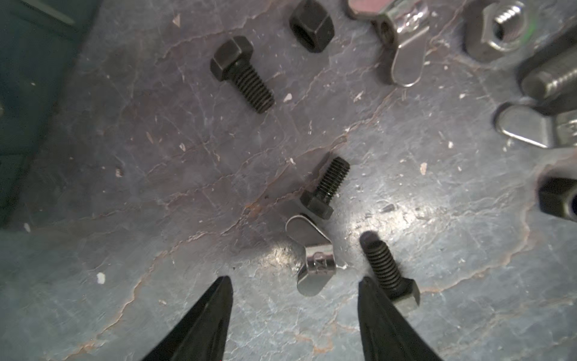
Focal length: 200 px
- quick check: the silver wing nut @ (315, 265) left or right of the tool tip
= right
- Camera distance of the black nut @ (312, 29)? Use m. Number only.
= 0.094
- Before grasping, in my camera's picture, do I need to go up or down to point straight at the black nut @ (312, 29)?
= up
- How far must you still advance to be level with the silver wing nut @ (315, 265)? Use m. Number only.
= 0.023
